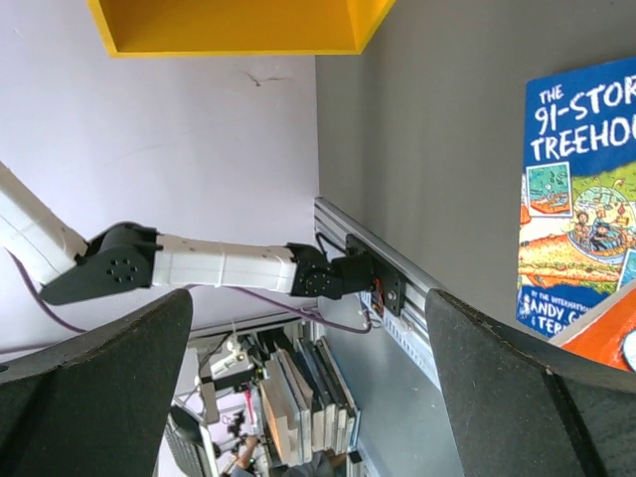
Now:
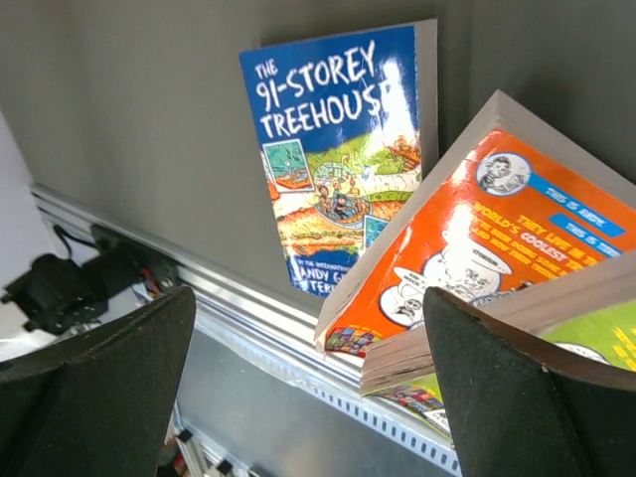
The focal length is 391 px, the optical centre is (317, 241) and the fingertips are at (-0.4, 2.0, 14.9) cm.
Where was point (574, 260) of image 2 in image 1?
out of view
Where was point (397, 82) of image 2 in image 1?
out of view
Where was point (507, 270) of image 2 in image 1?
out of view
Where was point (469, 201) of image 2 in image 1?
out of view
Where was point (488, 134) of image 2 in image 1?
out of view
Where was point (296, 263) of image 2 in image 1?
[528, 295]
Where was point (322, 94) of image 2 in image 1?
[607, 116]
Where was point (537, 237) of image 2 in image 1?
out of view
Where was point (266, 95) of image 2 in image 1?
[544, 119]
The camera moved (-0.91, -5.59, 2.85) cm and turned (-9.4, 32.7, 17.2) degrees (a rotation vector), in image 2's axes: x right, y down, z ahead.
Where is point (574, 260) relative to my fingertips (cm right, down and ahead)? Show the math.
Same point in image 1: out of view, so can't triangulate
Depth by eye ≈ 18.9 cm
Right of the camera ≈ 12.6 cm
Down from the camera ≈ 0.9 cm
Offset = (right, down, depth) - fingertips = (12.6, 0.9, 18.9) - (-0.4, 2.0, 14.9) = (13.0, -1.1, 4.0) cm
Between the fingers? no
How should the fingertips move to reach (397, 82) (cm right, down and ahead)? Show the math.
Same point in image 1: out of view, so can't triangulate
Depth by eye ≈ 20.7 cm
Right of the camera = (x - centre x) * depth / focal length = (397 - 317) * 20.7 / 391 = 4.2 cm
Down from the camera = (y - centre y) * depth / focal length = (82 - 241) * 20.7 / 391 = -8.4 cm
Offset = (right, down, depth) - fingertips = (4.2, -8.4, 20.7) - (-0.4, 2.0, 14.9) = (4.6, -10.4, 5.8) cm
Between the fingers? no
